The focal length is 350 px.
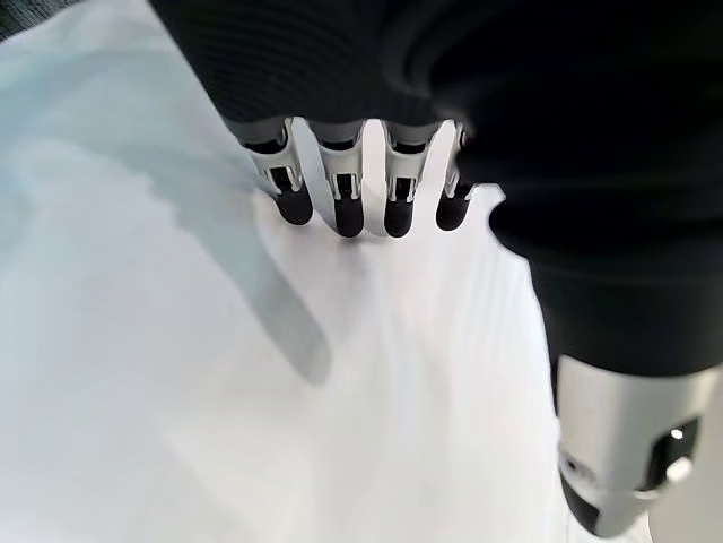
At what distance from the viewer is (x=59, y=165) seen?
0.131 m

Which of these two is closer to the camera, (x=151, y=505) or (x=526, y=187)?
(x=526, y=187)

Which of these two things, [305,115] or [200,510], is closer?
[305,115]

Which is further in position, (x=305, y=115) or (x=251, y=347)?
(x=251, y=347)

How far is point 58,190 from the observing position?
0.422 ft

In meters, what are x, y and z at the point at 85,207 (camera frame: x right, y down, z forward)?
(-0.104, -0.031, 0.129)

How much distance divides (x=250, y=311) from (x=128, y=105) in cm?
10.0

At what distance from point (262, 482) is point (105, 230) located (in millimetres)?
106

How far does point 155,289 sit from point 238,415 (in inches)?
2.14

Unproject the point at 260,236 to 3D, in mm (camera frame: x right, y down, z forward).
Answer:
(-46, -23, 149)

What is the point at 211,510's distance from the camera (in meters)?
0.114

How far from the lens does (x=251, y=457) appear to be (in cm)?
12.1

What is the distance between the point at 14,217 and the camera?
122 millimetres

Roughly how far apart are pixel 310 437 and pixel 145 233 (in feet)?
0.319

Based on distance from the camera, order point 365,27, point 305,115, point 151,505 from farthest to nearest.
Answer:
1. point 151,505
2. point 305,115
3. point 365,27

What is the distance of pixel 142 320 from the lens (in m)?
0.124

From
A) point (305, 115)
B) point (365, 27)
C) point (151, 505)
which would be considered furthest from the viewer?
point (151, 505)

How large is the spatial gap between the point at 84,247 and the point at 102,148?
0.136 ft

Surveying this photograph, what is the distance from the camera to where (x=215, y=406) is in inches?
4.82

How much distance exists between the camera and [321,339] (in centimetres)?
14.3

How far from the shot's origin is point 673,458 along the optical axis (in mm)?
65

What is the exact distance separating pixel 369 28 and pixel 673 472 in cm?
9.4

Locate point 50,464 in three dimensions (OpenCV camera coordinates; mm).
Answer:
(-95, 52, 105)
